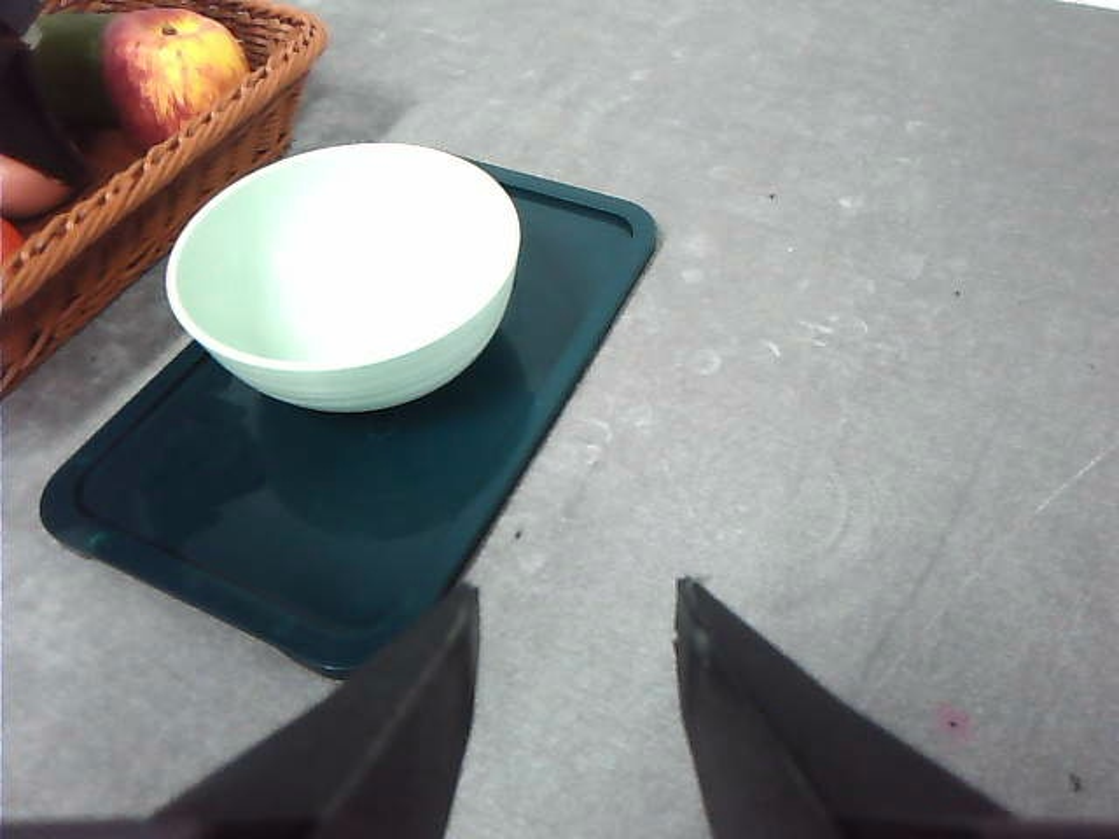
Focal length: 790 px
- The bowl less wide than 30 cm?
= yes
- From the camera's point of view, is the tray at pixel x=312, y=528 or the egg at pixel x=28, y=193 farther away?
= egg
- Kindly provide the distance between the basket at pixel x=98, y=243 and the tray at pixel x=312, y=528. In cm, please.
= 16.7
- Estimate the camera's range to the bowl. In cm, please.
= 34.8
